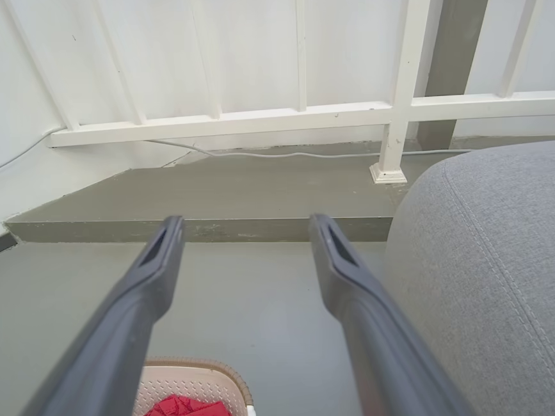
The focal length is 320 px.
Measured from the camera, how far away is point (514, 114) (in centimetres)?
65.4

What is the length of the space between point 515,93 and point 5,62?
1.071m

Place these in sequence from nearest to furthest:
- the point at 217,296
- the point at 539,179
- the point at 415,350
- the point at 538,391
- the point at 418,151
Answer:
the point at 415,350 → the point at 538,391 → the point at 539,179 → the point at 217,296 → the point at 418,151

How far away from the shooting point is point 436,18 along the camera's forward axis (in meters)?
0.782

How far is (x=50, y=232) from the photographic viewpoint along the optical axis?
0.751m

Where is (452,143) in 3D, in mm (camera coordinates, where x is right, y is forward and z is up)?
(461, 883, 171)

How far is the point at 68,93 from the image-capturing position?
2.316ft

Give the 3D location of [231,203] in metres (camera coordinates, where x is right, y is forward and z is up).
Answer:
(-0.110, 0.739, 0.010)

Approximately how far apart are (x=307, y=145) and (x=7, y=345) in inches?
34.21

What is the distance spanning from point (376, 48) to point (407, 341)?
0.890 metres

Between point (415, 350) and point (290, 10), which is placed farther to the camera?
point (290, 10)

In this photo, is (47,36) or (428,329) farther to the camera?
(47,36)

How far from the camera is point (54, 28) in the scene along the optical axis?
2.067 ft

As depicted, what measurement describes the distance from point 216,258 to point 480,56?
2.538 feet

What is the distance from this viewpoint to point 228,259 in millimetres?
699

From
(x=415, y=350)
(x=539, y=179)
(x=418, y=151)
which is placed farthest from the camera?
(x=418, y=151)

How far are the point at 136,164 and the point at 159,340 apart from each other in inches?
22.55

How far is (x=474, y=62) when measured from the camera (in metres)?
0.784

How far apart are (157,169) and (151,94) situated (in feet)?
0.721

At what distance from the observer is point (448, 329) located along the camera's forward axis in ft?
0.955

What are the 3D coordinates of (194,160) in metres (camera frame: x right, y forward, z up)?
(-0.251, 0.929, 0.146)

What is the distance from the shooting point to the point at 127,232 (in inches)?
28.96

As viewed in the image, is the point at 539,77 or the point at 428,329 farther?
the point at 539,77
